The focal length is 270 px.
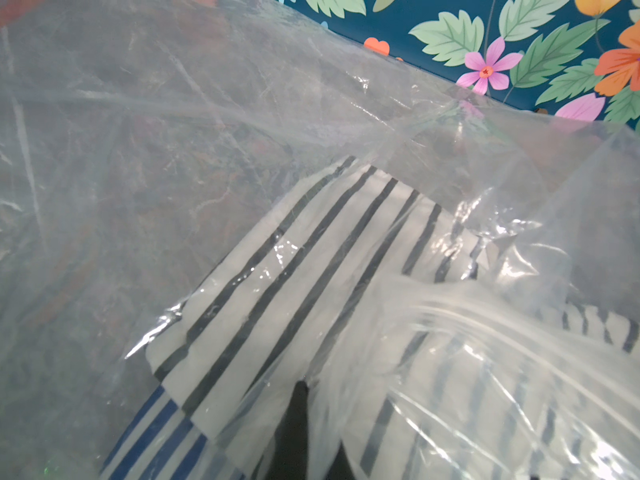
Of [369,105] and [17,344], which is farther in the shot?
[369,105]

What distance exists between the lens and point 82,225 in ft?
0.56

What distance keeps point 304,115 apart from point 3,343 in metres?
0.24

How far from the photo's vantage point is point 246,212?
0.630ft

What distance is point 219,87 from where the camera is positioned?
237 millimetres

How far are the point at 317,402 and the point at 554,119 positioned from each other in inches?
16.22

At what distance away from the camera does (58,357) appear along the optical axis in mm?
141

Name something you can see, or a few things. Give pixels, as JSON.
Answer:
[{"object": "black-and-white striped garment", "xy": [295, 270]}, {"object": "clear film", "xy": [150, 166]}]

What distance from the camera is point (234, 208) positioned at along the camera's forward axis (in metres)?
0.19

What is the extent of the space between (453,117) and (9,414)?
0.39 meters

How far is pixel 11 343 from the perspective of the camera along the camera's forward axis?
5.49 inches

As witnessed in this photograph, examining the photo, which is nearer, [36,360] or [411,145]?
[36,360]

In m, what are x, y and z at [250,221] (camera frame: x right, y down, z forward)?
(-0.049, -0.013, 0.190)

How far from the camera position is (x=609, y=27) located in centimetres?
25.4

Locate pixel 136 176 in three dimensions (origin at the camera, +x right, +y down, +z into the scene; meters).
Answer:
(-0.130, -0.042, 0.189)

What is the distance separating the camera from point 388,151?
244 mm

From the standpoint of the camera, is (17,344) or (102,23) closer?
(17,344)

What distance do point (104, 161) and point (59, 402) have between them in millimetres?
142
